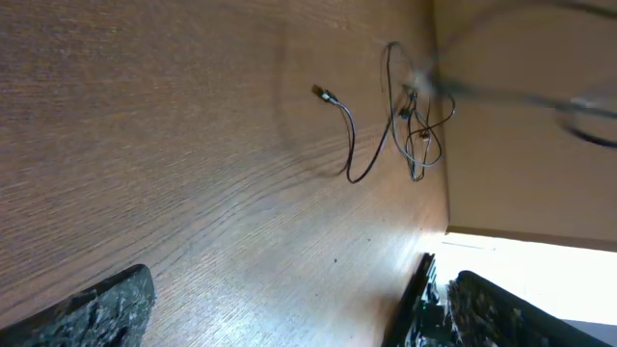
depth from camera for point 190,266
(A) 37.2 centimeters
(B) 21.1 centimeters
B

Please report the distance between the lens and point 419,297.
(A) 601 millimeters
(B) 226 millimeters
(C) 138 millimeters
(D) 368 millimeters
A

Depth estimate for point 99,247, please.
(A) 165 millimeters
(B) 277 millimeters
A

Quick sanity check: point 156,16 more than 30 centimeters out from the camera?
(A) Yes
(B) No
B

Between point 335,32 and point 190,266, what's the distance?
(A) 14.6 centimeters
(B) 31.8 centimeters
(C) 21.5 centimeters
B

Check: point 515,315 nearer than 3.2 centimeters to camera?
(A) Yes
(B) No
B

